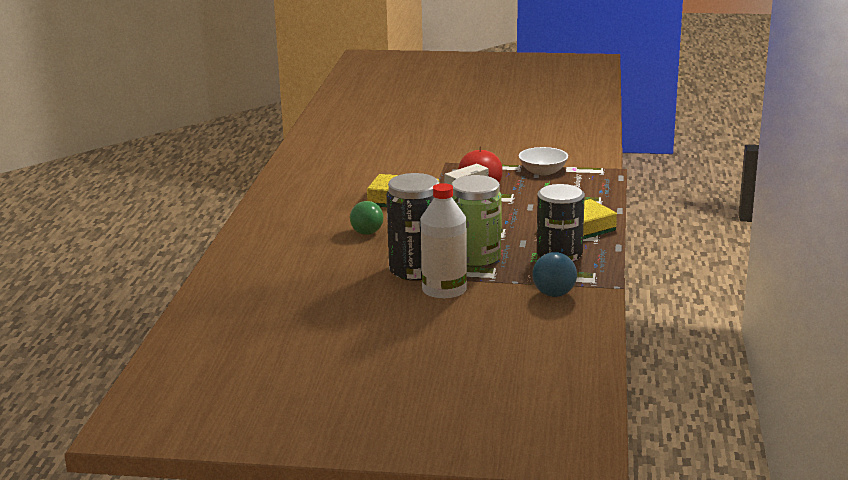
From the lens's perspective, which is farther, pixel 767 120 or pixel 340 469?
pixel 767 120

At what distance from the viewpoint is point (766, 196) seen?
9.792ft

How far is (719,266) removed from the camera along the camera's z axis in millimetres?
3729

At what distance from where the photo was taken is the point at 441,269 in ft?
6.202

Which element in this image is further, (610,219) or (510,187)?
(510,187)

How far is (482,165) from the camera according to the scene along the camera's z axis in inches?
88.50

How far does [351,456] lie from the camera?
1.531 meters

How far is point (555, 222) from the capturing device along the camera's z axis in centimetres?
198.0

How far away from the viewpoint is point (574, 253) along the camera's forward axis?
2.006m

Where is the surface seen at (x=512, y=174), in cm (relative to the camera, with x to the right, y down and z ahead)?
(16.6, -12.3, 237.1)

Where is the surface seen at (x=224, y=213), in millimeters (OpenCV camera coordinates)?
(-658, -87, 4173)

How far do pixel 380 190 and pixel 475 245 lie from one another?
12.01 inches

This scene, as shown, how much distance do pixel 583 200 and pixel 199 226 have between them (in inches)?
90.88

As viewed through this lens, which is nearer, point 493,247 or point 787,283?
point 493,247

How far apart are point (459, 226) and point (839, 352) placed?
677 millimetres

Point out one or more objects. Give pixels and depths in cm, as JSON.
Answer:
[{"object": "ball", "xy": [366, 217], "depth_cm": 209.8}, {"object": "bowl", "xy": [543, 160], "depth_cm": 240.7}]

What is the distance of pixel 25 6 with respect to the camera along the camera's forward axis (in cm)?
442.5

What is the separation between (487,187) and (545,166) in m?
0.387
